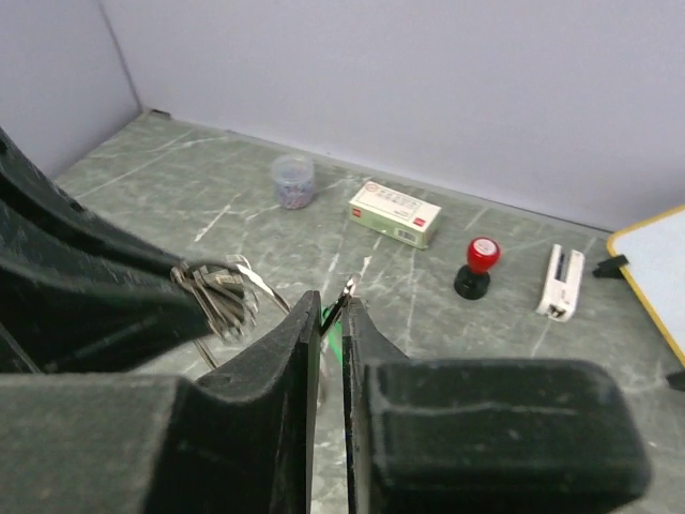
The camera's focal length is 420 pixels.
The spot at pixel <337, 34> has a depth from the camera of 553mm.
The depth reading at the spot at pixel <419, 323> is 484mm.
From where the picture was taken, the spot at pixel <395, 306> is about 499mm away.
